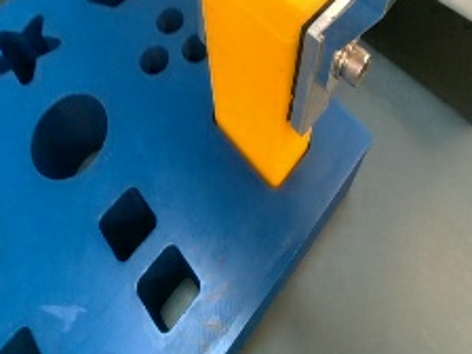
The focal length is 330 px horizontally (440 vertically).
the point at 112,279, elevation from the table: 48 mm.
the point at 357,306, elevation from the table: 0 mm.
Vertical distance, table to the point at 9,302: 49 mm.
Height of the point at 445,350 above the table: 0 mm.
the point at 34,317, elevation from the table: 48 mm.
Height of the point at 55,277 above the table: 49 mm.
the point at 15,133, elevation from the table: 48 mm.
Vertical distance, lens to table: 210 mm.
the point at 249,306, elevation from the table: 48 mm.
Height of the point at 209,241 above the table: 48 mm.
